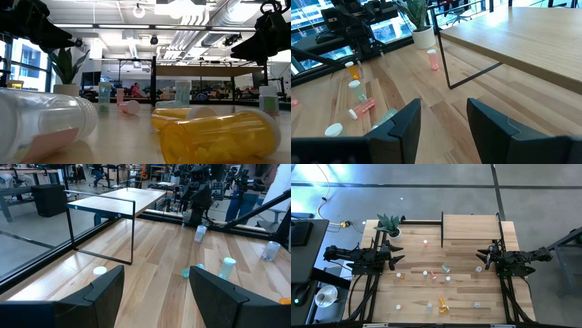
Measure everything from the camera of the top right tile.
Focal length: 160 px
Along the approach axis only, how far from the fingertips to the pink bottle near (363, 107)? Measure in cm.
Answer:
Approx. 23.6 centimetres.
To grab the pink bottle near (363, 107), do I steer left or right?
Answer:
Left.
